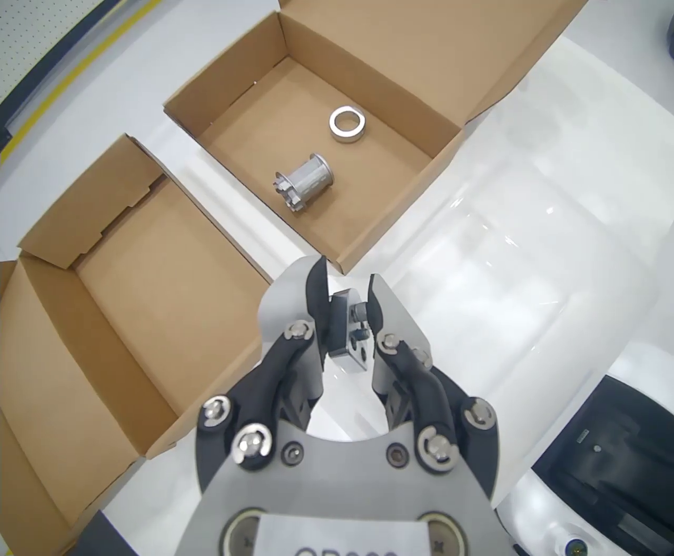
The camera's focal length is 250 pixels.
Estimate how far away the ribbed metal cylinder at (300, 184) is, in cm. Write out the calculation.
Real span ≈ 6.5 cm
Opposite edges: (281, 195), (330, 169)
Span in pixels = √((330 - 281)² + (195 - 169)²) = 55 px
Depth = focal length · real span / span in pixels = 250 · 6.5 / 55 = 29.5 cm
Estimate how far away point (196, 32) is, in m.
0.40
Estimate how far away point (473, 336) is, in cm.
30.0
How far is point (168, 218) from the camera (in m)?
0.34
